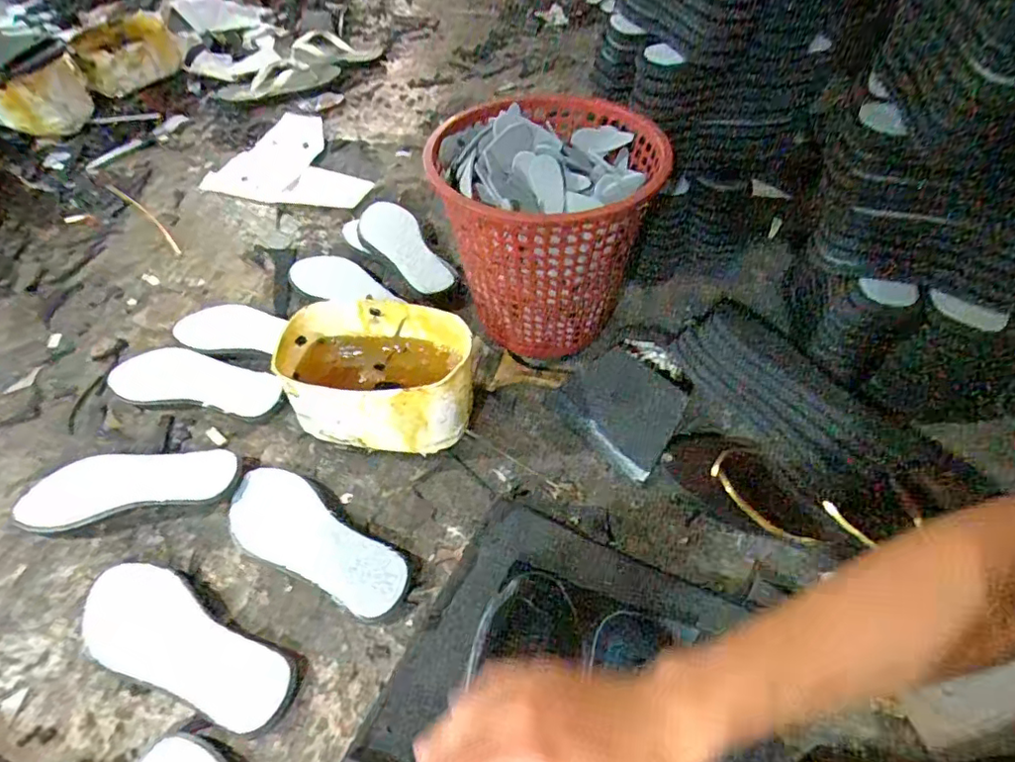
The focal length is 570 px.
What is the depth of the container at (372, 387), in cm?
64.3
